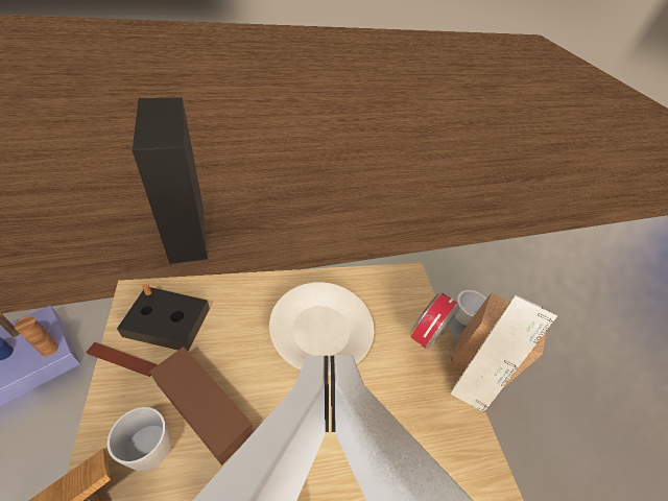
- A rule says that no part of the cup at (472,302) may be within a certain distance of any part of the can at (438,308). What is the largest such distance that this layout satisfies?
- 15 mm
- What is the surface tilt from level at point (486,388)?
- 71 deg
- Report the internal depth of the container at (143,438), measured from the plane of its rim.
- 48 mm
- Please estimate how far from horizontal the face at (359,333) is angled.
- 29 deg
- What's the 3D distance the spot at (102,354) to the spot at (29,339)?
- 87 mm
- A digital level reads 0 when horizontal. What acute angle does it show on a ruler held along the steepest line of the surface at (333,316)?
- 0 deg
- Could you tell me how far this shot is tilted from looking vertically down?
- 43 deg
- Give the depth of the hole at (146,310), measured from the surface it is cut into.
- 16 mm
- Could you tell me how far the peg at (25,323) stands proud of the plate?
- 63 mm
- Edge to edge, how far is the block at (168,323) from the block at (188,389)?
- 14 mm
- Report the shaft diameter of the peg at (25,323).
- 20 mm
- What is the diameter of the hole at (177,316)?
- 19 mm
